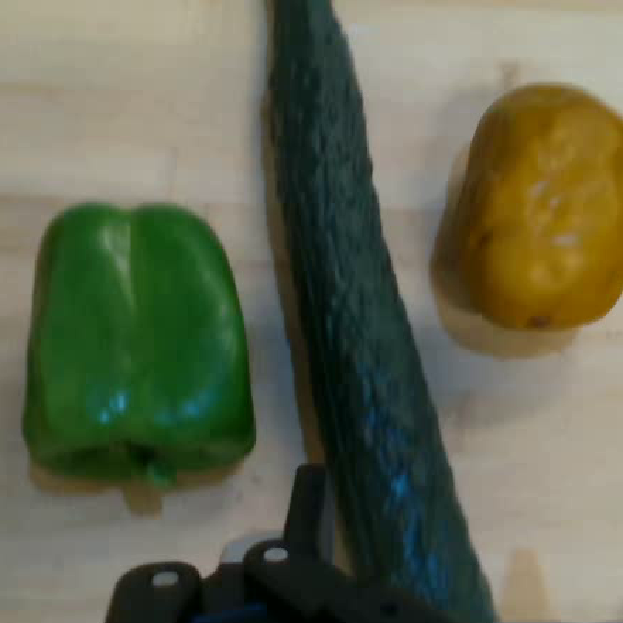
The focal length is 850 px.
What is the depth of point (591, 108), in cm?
28.8
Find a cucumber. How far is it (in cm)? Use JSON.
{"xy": [366, 352], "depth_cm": 26.3}
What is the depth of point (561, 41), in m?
0.358
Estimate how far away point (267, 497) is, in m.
0.284
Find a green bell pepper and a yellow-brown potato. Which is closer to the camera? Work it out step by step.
Green bell pepper: at (139, 346), depth: about 23.6 cm
Yellow-brown potato: at (547, 204), depth: about 27.2 cm
Comparison: 23.6 < 27.2
Closer: green bell pepper
